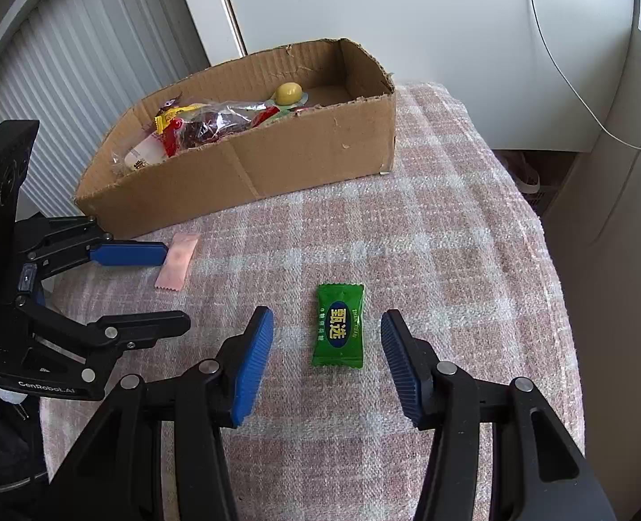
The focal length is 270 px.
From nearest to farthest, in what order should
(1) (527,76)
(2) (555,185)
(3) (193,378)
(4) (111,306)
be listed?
(3) (193,378) < (4) (111,306) < (1) (527,76) < (2) (555,185)

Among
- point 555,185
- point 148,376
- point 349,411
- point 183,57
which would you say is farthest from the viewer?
point 555,185

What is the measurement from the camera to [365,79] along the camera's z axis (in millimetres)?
193

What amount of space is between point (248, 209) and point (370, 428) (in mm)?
159

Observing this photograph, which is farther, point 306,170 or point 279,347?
point 306,170

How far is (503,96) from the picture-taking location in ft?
0.88

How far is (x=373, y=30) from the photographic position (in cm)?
21.5

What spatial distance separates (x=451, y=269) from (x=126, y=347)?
0.18 m

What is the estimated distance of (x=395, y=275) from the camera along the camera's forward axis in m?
0.14

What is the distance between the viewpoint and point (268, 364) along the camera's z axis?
0.438ft

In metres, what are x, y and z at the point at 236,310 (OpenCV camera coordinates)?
(-0.049, 0.030, 0.153)

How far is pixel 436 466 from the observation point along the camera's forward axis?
43 mm

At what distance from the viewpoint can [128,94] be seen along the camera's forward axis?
0.35 meters

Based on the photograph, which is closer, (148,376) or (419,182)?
(148,376)

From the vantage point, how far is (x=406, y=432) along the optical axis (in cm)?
10.5

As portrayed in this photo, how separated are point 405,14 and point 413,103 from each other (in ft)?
0.37

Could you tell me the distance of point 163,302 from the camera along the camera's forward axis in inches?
6.32

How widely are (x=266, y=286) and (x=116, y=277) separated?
0.14 metres

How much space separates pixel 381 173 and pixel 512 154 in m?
0.50

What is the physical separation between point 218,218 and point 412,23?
0.941 feet

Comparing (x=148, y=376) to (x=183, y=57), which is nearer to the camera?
(x=148, y=376)

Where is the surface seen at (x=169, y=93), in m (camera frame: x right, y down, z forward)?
(-0.174, -0.186, 0.234)

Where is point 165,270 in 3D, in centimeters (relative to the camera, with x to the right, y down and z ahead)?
(-11.0, 0.9, 17.2)
